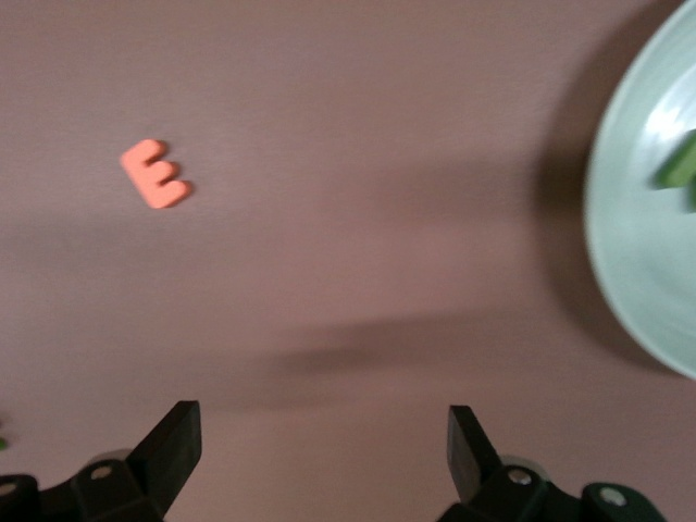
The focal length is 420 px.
If the wrist turned the camera toward the orange letter, would it be turning left or right?
Answer: left
To bring the orange letter to the middle of the view, should the image content be dragged left or right?
Answer: right
After a vertical flip (top swapped with bottom), which half of the image would the part of the green plate at (638,225) be in, right or left?
Answer: right
